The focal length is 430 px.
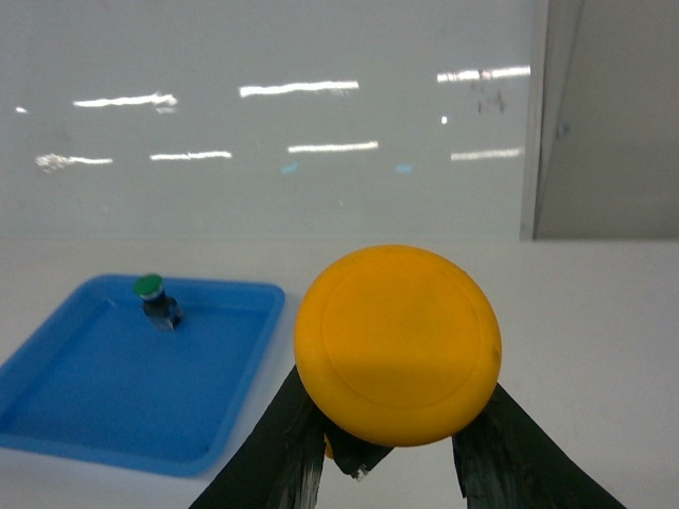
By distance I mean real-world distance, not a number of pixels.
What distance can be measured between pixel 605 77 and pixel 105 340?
2.469 feet

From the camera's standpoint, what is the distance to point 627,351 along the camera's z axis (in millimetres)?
473

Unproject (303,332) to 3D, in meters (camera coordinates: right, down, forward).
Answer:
(-0.007, 0.012, 0.073)

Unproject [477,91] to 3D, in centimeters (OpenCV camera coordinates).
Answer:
(18.6, -24.2, 59.8)

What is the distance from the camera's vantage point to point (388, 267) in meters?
0.079

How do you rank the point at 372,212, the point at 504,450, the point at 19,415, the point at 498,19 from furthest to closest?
the point at 372,212 > the point at 498,19 > the point at 19,415 > the point at 504,450

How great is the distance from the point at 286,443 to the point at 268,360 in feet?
1.508

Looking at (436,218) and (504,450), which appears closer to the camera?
(504,450)

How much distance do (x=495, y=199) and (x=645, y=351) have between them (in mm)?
280

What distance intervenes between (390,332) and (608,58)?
2.093 ft

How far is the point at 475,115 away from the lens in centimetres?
60.8

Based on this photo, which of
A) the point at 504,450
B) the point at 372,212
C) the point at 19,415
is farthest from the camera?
the point at 372,212

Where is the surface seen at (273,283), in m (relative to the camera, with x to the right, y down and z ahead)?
(-0.106, 0.031, 0.617)

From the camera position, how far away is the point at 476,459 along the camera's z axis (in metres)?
0.078

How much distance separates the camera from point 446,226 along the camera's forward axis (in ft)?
2.179

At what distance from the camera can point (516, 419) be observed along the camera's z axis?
7.1 cm

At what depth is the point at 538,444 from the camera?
0.222 feet

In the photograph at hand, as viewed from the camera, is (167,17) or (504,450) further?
(167,17)

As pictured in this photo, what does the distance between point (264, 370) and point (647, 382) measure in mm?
416

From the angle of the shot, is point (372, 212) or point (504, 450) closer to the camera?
point (504, 450)

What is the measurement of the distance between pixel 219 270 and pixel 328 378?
619 mm

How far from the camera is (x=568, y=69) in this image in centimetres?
55.4

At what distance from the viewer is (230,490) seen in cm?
6.0
